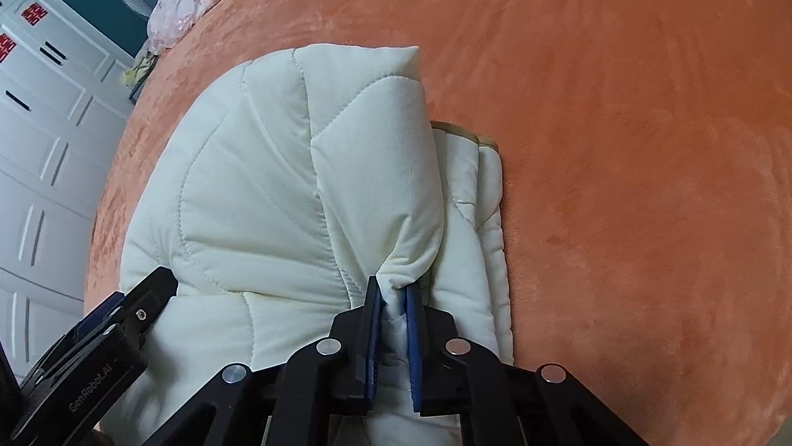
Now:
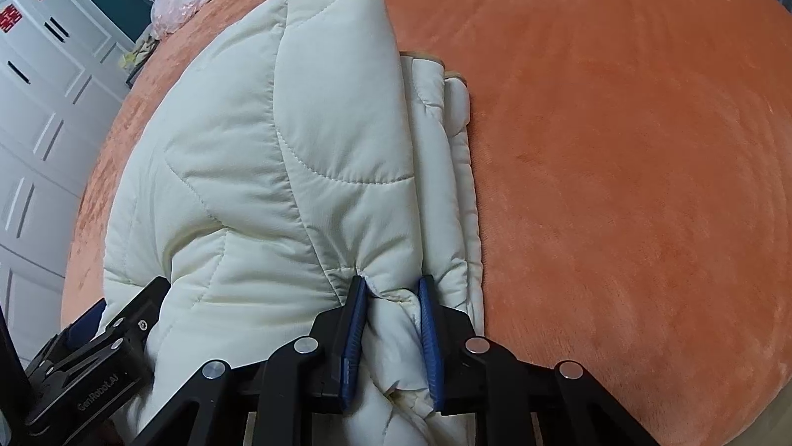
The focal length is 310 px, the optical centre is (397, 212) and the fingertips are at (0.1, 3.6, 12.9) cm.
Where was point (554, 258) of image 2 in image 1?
[578, 352]
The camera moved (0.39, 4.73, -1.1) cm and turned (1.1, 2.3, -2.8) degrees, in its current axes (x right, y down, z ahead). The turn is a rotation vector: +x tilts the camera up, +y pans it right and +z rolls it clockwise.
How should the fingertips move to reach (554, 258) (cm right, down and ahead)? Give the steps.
Same point in image 1: (578, 352)
Lens distortion: too large to triangulate
Depth ≈ 12.1 cm
Right of the camera ≈ 6.8 cm
Down from the camera ≈ 2.0 cm
Offset = (right, down, depth) - fingertips = (6.8, 2.0, 12.1) - (0.1, 3.6, 12.9) = (6.7, -1.6, -0.8) cm
Between the fingers? no
